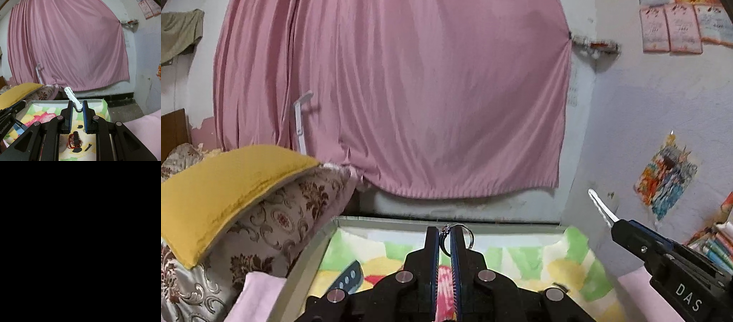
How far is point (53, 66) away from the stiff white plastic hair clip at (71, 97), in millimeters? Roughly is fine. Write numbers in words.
one thousand one hundred eighty millimetres

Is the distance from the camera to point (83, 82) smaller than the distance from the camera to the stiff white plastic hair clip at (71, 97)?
no

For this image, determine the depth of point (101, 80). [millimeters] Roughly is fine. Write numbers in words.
one thousand one hundred ninety-two millimetres

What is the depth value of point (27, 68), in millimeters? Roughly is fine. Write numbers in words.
one thousand two hundred fifty-three millimetres

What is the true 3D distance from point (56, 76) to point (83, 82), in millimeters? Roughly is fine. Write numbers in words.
four hundred seventy-one millimetres

